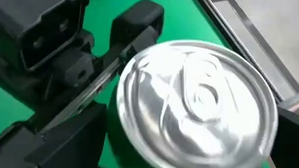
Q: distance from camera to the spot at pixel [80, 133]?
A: Approx. 80mm
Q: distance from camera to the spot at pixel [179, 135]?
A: Approx. 66mm
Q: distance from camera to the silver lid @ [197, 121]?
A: Approx. 67mm
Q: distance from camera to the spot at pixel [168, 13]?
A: Approx. 602mm
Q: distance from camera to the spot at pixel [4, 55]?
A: Approx. 130mm
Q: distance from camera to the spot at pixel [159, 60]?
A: Approx. 81mm
